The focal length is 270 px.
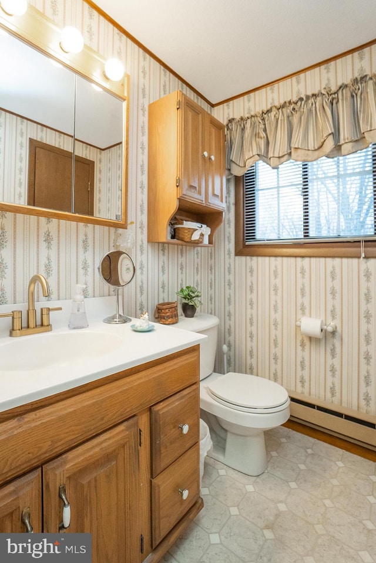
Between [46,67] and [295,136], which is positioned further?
[295,136]

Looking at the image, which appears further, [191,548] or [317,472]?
[317,472]

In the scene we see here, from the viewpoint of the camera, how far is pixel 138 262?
65.2 inches

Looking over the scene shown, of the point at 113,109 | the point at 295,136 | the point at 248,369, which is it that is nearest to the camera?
the point at 113,109

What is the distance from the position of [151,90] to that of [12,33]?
34.4 inches

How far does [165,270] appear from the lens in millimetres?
1858

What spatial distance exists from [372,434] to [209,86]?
8.57 feet

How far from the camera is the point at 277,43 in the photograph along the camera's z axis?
5.32 ft

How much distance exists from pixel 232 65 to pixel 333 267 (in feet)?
4.94

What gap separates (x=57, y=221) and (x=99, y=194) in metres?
0.24

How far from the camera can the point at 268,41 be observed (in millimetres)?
1605

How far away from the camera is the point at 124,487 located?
0.80m

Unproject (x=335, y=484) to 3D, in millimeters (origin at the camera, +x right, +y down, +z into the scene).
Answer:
(768, 1060, 1414)

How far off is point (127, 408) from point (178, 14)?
191cm

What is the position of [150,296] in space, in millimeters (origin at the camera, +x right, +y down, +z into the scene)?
(-239, 96, 1738)

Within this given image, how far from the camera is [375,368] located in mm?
1663

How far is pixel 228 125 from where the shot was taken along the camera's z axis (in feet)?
7.03

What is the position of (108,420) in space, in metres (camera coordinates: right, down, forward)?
(-0.22, 0.39, 0.75)

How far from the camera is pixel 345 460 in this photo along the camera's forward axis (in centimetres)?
159

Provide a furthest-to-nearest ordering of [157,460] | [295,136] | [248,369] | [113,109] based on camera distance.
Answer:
[248,369] → [295,136] → [113,109] → [157,460]

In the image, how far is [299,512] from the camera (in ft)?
4.08

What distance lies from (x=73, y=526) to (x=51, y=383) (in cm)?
39

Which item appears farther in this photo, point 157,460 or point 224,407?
point 224,407
